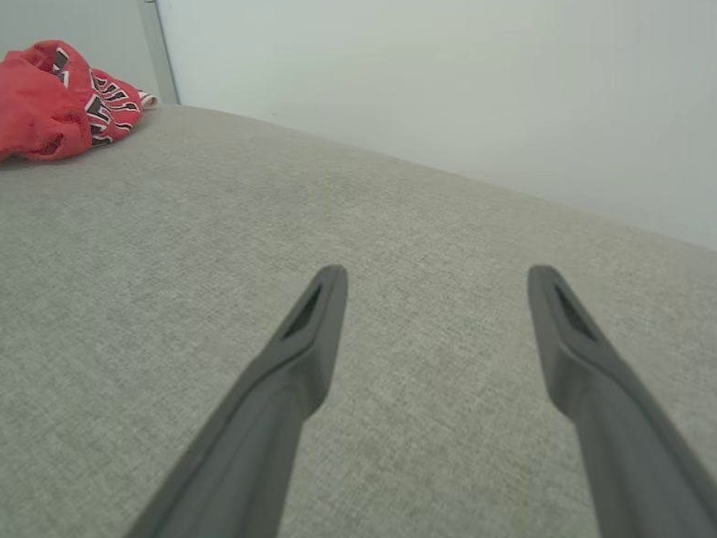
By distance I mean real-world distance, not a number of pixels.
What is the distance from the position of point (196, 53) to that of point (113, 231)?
67.0cm

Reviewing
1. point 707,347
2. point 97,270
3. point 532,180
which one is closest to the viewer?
point 707,347

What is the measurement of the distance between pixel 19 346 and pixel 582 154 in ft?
1.557

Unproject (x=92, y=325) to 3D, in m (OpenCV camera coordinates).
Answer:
(-0.109, 0.023, 0.204)

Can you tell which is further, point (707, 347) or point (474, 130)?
point (474, 130)

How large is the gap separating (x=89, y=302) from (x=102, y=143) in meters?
0.235

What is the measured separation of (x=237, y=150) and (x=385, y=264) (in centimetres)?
22.1

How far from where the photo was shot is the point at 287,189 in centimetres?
31.6

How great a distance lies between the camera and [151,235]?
26.3cm

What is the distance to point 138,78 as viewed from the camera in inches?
33.65

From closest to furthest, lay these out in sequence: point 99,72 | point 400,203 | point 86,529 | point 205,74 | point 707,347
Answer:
1. point 86,529
2. point 707,347
3. point 400,203
4. point 99,72
5. point 205,74

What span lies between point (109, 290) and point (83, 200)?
113 mm

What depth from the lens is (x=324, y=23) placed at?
0.605 meters

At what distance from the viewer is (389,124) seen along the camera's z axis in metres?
0.604

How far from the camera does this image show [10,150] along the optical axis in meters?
0.349

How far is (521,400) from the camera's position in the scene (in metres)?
0.158

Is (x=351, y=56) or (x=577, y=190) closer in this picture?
(x=577, y=190)

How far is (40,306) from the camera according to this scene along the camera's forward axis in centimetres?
21.6

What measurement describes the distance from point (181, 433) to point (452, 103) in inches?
18.85

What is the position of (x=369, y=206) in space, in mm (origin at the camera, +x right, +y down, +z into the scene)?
(7, -41, 294)

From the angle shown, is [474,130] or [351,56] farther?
[351,56]

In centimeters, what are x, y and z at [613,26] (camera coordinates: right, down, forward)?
(23.8, -23.0, 38.2)

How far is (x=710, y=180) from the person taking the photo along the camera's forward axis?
379 millimetres
